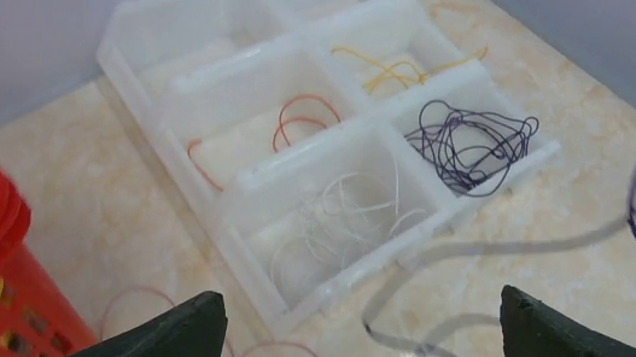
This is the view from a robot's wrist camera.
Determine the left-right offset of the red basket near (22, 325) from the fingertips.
7.3 in to the left
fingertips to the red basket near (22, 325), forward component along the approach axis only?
1.8 in
